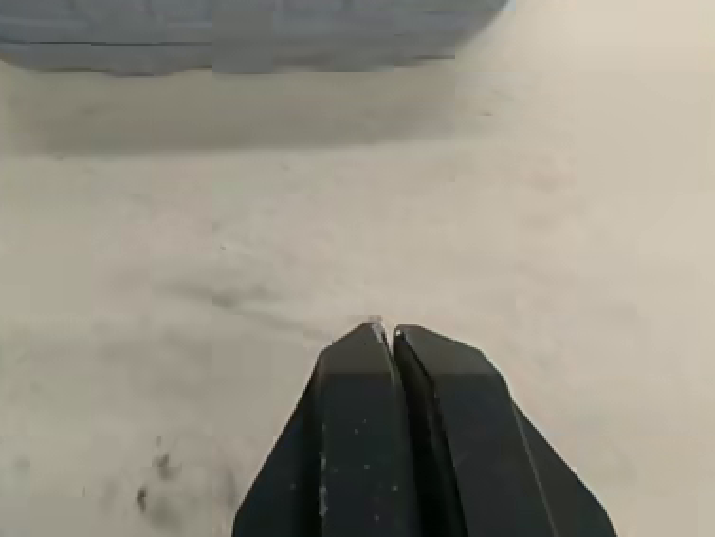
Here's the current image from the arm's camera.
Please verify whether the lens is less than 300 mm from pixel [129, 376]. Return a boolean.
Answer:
True
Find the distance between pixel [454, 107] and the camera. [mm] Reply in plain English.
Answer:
Pixel [454, 107] lies at roughly 205 mm from the camera.
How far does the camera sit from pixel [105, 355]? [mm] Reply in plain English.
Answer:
The estimated depth of pixel [105, 355] from the camera is 181 mm.
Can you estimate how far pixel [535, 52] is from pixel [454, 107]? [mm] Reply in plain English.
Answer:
distance from pixel [454, 107] to pixel [535, 52] is roughly 30 mm
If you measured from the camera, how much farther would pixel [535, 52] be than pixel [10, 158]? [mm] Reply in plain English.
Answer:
How much farther pixel [535, 52] is than pixel [10, 158] from the camera: 30 mm.
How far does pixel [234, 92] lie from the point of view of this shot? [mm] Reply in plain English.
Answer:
In camera coordinates, pixel [234, 92] has a depth of 192 mm.
